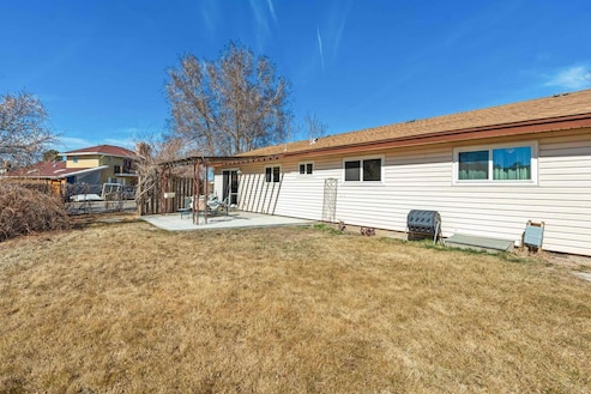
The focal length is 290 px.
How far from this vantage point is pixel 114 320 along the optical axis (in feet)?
9.61

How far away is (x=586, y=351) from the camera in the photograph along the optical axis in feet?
9.10

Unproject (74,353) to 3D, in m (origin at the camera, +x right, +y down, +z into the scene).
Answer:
(-1.86, 1.33, 2.31)

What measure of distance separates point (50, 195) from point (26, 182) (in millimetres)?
712

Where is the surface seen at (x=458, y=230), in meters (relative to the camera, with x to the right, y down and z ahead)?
(3.79, 0.80, 7.28)

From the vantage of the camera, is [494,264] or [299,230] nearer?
[494,264]

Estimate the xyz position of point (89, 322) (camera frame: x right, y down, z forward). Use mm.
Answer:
(-2140, 1304, 2849)

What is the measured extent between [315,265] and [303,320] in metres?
2.10

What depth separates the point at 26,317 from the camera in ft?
9.41

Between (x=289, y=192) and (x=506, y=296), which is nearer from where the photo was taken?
(x=506, y=296)

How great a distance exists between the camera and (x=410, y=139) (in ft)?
25.1

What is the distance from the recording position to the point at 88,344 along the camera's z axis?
2464 millimetres

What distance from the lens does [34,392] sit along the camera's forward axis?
1860mm

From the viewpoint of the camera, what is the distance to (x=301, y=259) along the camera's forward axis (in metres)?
5.61

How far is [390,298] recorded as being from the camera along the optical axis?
3844mm

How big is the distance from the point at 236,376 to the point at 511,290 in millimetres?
3925

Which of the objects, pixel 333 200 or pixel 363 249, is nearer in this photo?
pixel 363 249

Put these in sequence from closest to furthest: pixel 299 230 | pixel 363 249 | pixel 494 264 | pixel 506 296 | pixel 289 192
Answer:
pixel 506 296 → pixel 494 264 → pixel 363 249 → pixel 299 230 → pixel 289 192

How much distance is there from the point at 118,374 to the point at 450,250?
637 cm

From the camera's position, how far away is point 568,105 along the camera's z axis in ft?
20.9

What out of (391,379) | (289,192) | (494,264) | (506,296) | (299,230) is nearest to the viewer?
(391,379)

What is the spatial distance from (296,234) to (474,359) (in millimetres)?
5985

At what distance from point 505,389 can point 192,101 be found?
921 inches
